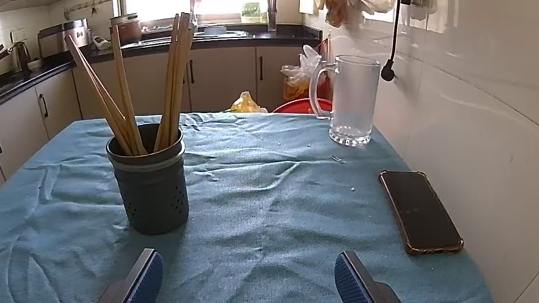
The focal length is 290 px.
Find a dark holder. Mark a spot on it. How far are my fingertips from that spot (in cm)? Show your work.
Where the fingertips would meet: at (250, 256), depth ≈ 12.9 cm
Dark holder: at (153, 180), depth ≈ 26.9 cm
Forward = object depth - fingertip depth = 26.9 - 12.9 = 14.0 cm
Right of the fingertips ≈ -9.3 cm
Down from the fingertips ≈ -3.4 cm
Total distance = sqrt(forward^2 + right^2 + down^2) = sqrt(14.0^2 + (-9.3)^2 + (-3.4)^2) = 17.1 cm
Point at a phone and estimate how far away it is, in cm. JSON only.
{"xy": [428, 230], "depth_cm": 28.7}
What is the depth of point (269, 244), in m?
0.297
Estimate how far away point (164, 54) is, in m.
1.394
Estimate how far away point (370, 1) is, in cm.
56.1
